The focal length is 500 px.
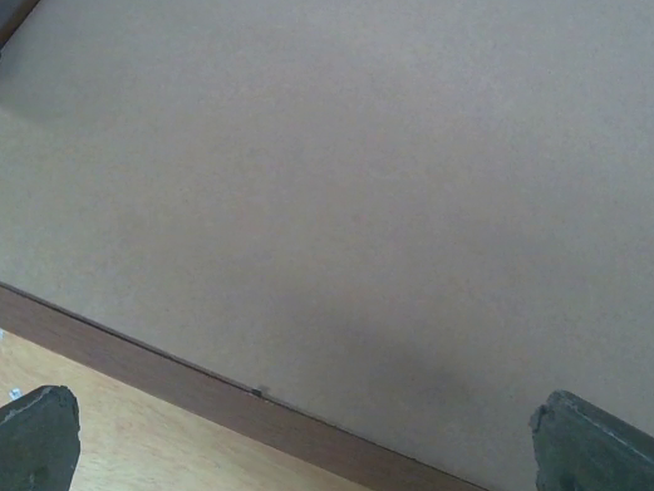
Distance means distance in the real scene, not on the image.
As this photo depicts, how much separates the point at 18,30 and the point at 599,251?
0.323 meters

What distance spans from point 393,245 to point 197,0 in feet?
0.592

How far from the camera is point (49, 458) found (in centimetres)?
8.3

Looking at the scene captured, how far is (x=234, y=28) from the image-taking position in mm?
269

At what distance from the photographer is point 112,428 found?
197mm

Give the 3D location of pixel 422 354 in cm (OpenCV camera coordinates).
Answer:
(4.0, 4.6, 21.2)

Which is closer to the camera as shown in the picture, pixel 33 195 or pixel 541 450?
pixel 541 450

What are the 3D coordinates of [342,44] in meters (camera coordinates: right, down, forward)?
(0.008, -0.110, 0.269)

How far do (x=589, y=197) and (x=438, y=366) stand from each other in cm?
11.4

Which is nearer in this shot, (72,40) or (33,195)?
(33,195)

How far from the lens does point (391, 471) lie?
0.637ft

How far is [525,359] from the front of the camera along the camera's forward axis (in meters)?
0.214

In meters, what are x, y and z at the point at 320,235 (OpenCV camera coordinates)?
(-0.003, -0.005, 0.229)

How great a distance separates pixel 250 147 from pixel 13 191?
0.115 metres

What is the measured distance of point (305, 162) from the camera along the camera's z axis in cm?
24.1

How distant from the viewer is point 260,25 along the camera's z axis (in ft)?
0.889

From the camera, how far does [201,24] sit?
0.269m

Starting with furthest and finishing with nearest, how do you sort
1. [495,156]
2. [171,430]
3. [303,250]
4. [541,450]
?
1. [495,156]
2. [303,250]
3. [171,430]
4. [541,450]

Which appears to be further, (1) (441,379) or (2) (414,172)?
(2) (414,172)

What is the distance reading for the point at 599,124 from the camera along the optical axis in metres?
0.261

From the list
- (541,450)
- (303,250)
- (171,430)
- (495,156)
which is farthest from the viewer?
(495,156)

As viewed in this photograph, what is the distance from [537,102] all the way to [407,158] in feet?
0.265

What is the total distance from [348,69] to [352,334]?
141mm
